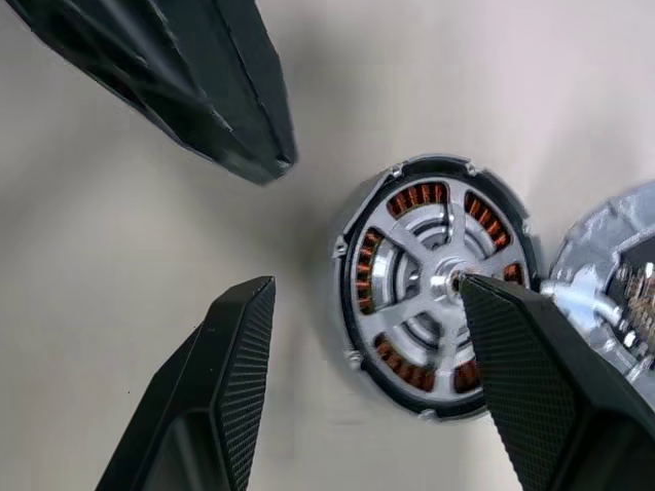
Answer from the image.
In this image, the depth of point column 397, row 198 is roughly 142 mm.
From the viewpoint of this photo, point column 414, row 370 is 138 mm away.
Between point column 208, row 85 and point column 381, row 247, the lens is nearest to point column 208, row 85.
In this photo, of point column 561, row 156 and point column 506, row 417, the more distant one is point column 561, row 156.
